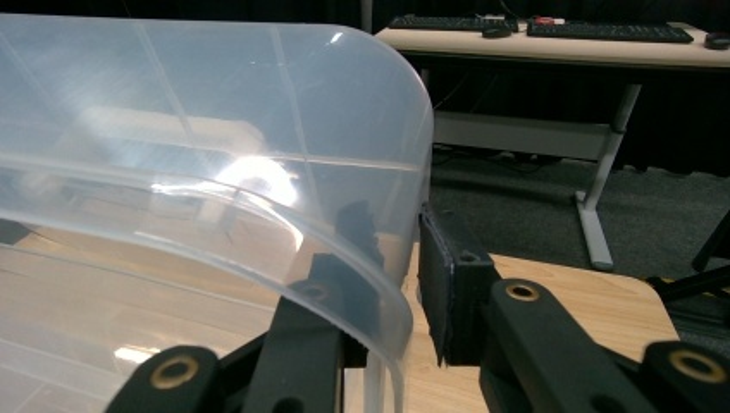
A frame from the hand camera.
Any idea how far the surface at column 710, row 308 is from the surface at column 596, row 169? In feet, please.
Answer:
My estimate is 2.0 ft.
How far is the surface at column 710, row 308 from where the picture was taken? In feet, please.
Answer:
3.8 ft from the camera.
Please report how much more distance separates the camera from the surface at column 510, row 81 than from the surface at column 508, row 50. In feet, please.
Answer:
The surface at column 510, row 81 is farther by 2.3 ft.
Along the viewing direction, how far away is the surface at column 420, row 54? In feet, please.
Answer:
Maybe 3.3 ft.
I want to know how far the surface at column 600, row 260 is from the camera. In feet, please.
Answer:
About 4.4 ft.
Camera-to-surface at column 589, row 159 range? In feet, please.
Answer:
Depth: 5.0 ft.
What's the camera's distance to the surface at column 596, row 169? In feet, please.
Answer:
Roughly 5.0 ft.
The surface at column 589, row 159 from the surface at column 510, row 81, distance? In feet, please.
Answer:
Approximately 1.6 ft.
